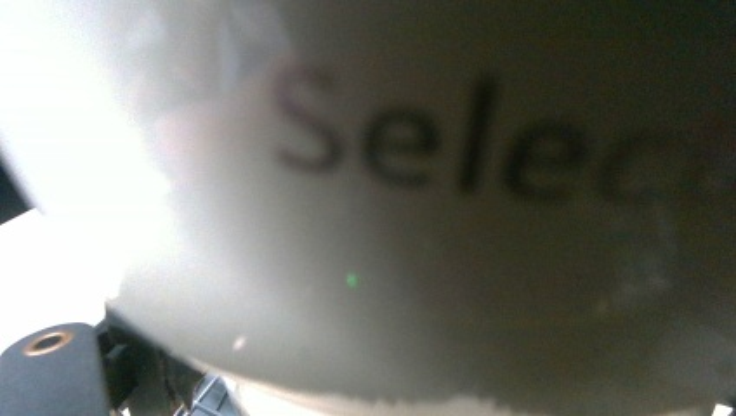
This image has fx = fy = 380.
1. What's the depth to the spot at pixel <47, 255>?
Depth: 32.7 cm.
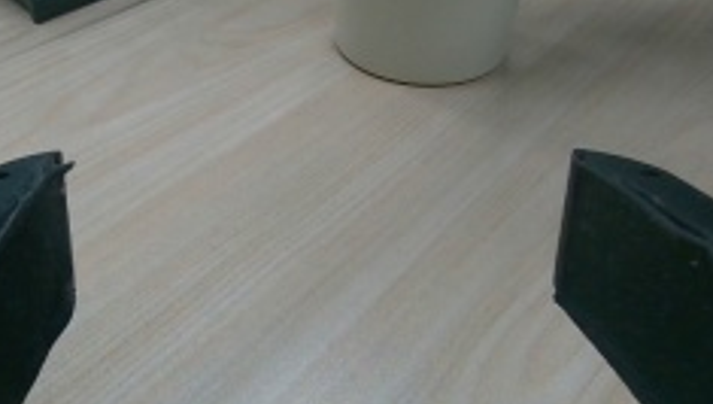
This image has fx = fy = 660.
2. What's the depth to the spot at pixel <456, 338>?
Depth: 18.2 cm.
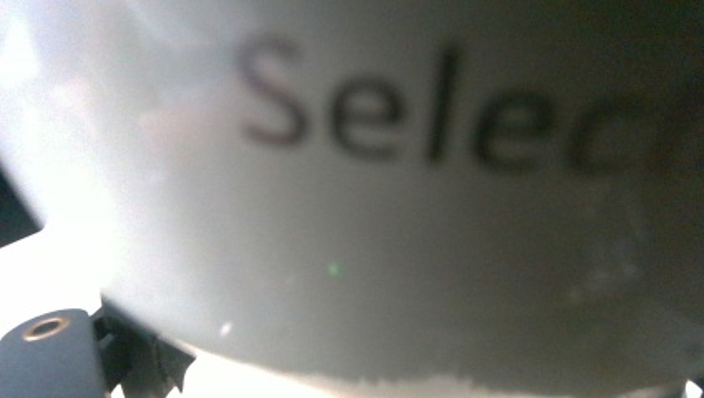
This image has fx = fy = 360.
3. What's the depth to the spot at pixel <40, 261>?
Depth: 34.6 cm.
